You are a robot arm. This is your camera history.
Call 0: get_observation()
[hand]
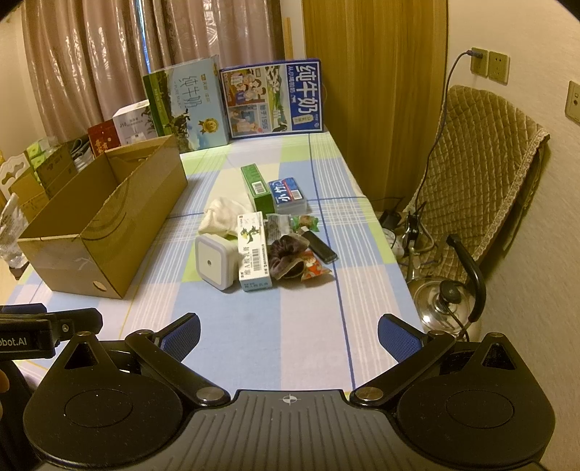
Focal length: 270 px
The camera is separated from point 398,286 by 339 millimetres.
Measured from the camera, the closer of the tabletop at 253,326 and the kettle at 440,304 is the tabletop.
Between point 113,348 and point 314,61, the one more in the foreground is point 113,348.
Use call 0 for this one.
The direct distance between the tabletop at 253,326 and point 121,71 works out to 1796 millimetres.
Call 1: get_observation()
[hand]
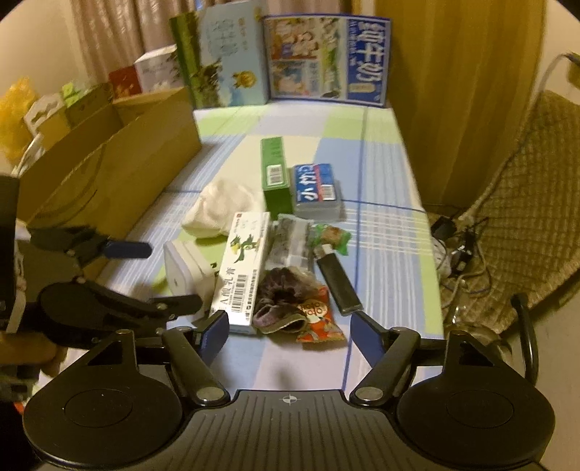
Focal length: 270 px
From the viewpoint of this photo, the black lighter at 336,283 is 263 millimetres away.
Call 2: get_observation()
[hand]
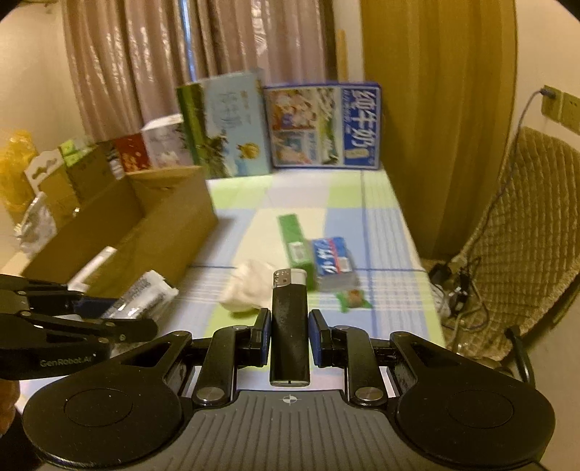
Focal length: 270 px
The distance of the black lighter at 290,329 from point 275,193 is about 511 millimetres.
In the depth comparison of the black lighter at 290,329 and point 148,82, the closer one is the black lighter at 290,329.
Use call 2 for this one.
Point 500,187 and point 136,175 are 972 millimetres apart.
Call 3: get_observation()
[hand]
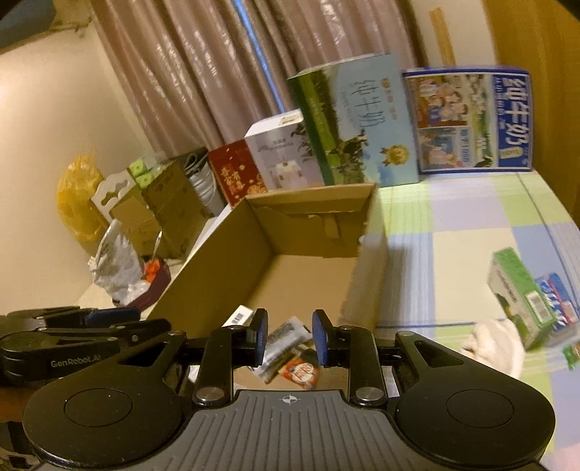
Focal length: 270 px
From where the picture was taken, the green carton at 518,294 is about 210 millimetres away.
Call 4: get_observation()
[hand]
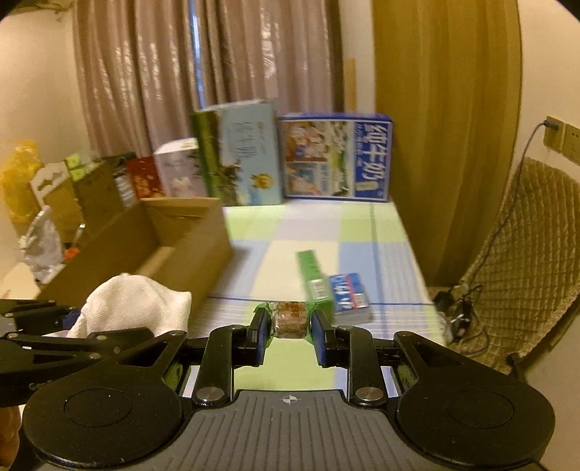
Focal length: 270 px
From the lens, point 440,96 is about 580 millimetres away.
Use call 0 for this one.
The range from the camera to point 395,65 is 689 millimetres.
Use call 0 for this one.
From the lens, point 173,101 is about 622 millimetres away.
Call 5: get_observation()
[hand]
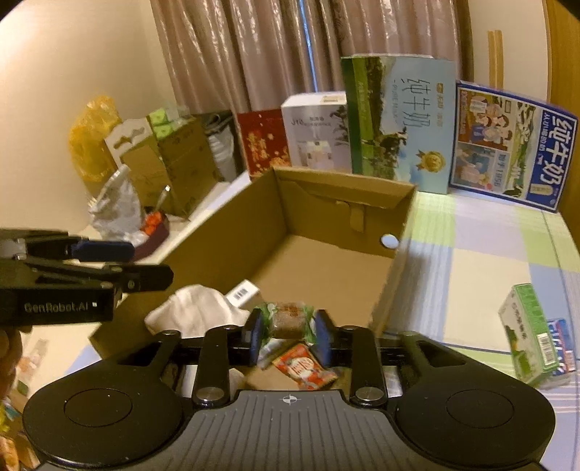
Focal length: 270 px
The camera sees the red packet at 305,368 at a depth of 271 millimetres.
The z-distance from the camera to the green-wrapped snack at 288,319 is 132 millimetres.
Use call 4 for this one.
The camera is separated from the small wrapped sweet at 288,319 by 134 millimetres.
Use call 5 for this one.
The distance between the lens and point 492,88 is 328 millimetres.
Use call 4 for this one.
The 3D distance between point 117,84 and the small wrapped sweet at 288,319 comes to 2002 millimetres.
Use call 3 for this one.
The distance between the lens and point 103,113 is 1366 millimetres.
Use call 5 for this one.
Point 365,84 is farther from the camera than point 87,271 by 284 millimetres.
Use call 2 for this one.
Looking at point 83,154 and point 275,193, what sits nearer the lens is point 275,193.
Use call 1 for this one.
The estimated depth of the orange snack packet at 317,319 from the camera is 229 millimetres.
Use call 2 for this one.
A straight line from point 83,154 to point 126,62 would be 655 millimetres long.
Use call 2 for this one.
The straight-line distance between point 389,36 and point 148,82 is 1452 millimetres.
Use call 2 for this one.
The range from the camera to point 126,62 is 1170 millimetres.
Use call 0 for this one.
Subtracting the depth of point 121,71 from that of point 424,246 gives -341 millimetres.
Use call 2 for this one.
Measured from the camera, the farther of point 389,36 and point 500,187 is point 500,187.
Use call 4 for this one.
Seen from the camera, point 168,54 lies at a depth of 1197 millimetres.
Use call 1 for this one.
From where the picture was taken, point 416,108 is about 612 millimetres away.
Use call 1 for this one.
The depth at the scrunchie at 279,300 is 233 millimetres.
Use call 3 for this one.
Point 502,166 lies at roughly 428 millimetres from the camera.
